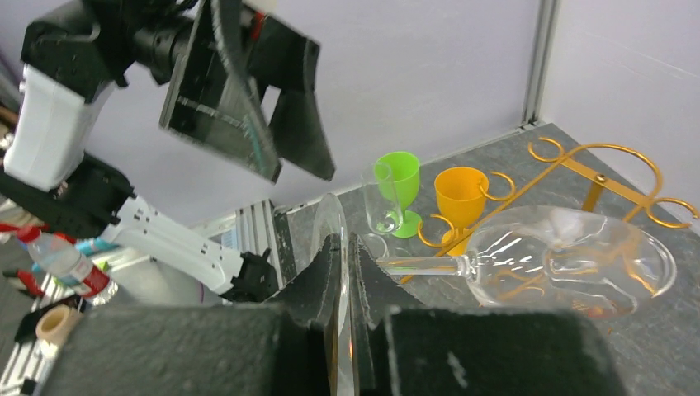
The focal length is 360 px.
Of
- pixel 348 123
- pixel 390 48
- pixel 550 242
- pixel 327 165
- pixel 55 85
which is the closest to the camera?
pixel 550 242

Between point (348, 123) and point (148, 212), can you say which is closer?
point (148, 212)

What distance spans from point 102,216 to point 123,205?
0.099ft

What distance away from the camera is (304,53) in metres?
0.292

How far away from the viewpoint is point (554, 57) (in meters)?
0.808

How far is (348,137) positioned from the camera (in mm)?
853

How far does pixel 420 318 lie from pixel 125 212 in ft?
1.782

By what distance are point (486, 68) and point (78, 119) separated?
794 mm

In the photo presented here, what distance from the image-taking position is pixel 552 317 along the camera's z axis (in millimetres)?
33

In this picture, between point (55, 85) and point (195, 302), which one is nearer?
point (55, 85)

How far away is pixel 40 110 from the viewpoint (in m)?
0.338

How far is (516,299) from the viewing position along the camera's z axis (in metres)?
0.170

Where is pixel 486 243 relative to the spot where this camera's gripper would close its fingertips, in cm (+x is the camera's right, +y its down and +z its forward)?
(7.2, 0.6, 3.3)

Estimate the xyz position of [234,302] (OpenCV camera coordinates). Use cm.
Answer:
(-18.6, 16.9, 58.4)

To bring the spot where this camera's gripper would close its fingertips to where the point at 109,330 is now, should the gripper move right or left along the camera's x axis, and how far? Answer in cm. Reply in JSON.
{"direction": "left", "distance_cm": 2.1}

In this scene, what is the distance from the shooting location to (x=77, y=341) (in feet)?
0.104

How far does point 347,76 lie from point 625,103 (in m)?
0.545

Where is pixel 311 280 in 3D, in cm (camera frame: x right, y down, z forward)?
(-0.9, 2.1, 9.2)

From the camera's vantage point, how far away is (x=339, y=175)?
92.3cm

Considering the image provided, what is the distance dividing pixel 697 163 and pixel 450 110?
1.534 feet

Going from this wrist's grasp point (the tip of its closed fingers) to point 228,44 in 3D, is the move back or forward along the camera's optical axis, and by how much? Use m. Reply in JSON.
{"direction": "forward", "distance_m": 0.067}

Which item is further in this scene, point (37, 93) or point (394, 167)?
point (394, 167)

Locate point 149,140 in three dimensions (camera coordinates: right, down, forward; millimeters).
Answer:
(-409, -121, 730)

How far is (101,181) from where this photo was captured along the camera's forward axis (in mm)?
466

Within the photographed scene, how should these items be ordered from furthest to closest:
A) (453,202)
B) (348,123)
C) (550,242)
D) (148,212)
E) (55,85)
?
(348,123) > (453,202) > (148,212) > (55,85) > (550,242)

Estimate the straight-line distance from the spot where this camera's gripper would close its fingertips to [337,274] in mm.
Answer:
52

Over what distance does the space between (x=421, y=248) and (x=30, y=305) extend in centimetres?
88.2
